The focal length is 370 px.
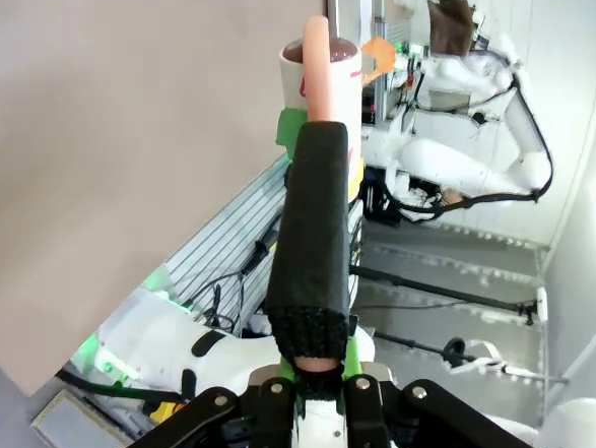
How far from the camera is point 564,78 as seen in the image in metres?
2.766

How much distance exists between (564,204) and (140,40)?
175.80 inches

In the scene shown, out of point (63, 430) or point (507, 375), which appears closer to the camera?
point (63, 430)

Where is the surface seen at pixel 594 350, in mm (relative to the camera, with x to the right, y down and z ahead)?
(2326, 991, 2081)

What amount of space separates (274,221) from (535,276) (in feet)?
12.123

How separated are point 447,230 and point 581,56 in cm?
257.9

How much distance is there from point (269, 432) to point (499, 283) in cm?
404.9

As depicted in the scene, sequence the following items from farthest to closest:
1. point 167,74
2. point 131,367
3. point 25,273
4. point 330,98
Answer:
point 131,367 > point 167,74 > point 25,273 > point 330,98

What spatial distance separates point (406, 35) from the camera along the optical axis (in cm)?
244.0

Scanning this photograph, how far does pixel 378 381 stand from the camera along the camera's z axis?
0.101m

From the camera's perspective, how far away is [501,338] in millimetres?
2922

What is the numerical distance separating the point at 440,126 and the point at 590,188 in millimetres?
1793

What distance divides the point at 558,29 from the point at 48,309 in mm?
4043

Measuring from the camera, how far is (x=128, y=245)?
36.9cm

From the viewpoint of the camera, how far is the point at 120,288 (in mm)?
367

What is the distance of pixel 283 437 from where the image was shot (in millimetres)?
81

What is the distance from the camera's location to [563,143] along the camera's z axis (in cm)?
311.6

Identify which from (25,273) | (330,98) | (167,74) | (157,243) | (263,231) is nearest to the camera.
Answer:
(330,98)

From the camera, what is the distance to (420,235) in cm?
421.1

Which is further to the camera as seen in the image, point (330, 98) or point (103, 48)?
point (103, 48)

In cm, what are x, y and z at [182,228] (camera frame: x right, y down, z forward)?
(-14.6, 0.5, 45.1)

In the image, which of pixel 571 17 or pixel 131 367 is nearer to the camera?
pixel 131 367

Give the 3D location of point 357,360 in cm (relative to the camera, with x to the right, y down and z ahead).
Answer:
(2.0, 4.4, 11.3)
